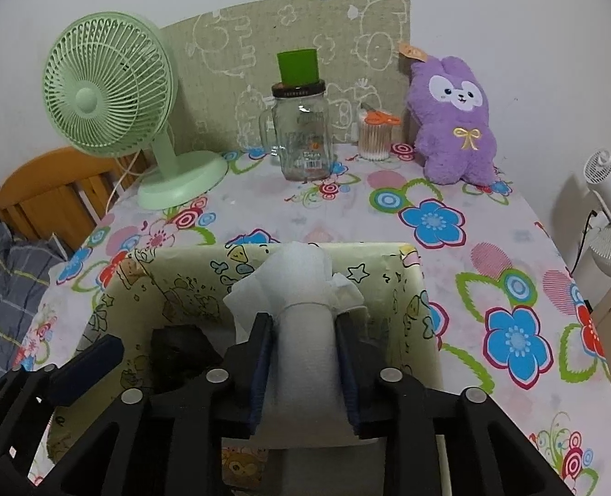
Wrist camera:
- The purple plush rabbit at pixel (455, 120) is how far from the camera, in metres? Just the number.
= 0.331
- Quick sanity check: the pale yellow cartoon-print box at pixel (195, 276) more than 0.09 meters out from the camera? (yes/no)
= yes
- Please report the distance between the lens and the white tissue roll at pixel (304, 349). (in metres) Just the number.
= 0.096
- Does pixel (257, 416) sit beyond the 0.03 meters mark from the camera? (yes/no)
= yes
- is pixel (128, 203) more distant from the lens than pixel (408, 407)
(yes/no)
= yes
